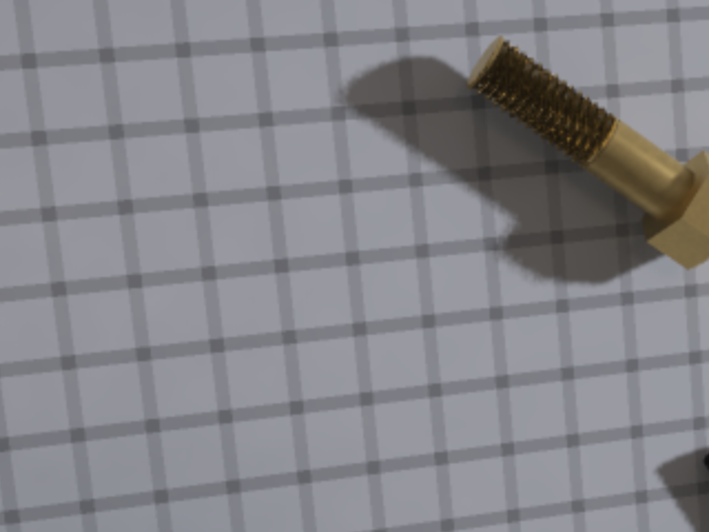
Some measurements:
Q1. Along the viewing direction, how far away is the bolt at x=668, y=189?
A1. 141 millimetres

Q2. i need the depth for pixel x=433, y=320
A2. 147 millimetres

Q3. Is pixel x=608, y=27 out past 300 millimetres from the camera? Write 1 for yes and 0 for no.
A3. 0

